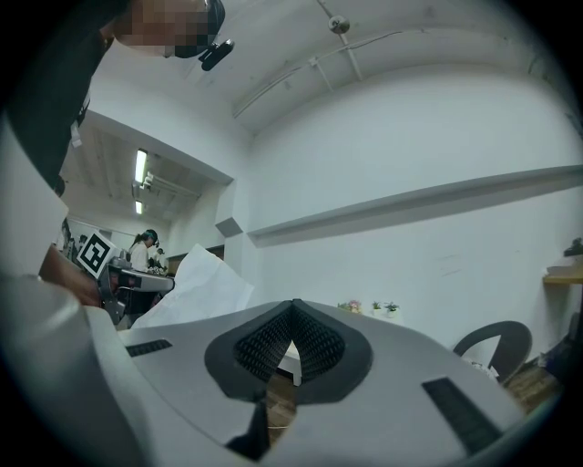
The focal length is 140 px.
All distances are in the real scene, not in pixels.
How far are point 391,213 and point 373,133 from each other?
0.66 metres

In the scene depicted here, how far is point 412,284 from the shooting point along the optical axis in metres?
0.69

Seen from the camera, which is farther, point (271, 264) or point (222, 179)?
point (222, 179)

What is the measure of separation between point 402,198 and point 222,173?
1.73m

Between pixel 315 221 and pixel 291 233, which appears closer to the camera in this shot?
pixel 315 221

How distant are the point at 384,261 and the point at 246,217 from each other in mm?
1362

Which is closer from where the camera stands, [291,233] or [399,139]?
[399,139]

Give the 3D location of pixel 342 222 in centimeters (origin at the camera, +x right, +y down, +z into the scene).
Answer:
(38.9, -8.5, 104.7)

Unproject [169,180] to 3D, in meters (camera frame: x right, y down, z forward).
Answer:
(-3.244, -1.395, 2.799)

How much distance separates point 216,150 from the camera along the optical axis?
1.35 metres

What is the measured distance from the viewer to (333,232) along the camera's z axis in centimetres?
106.8

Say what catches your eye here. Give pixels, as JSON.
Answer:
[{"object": "sheet", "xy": [196, 284]}]

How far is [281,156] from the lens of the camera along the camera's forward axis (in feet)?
4.55

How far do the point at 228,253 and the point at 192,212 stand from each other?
7.792 feet

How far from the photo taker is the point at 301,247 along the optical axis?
3.966 ft

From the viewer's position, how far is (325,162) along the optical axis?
1.06 metres

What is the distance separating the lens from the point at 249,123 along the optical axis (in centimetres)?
168.6

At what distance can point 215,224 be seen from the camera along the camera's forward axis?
1.54m
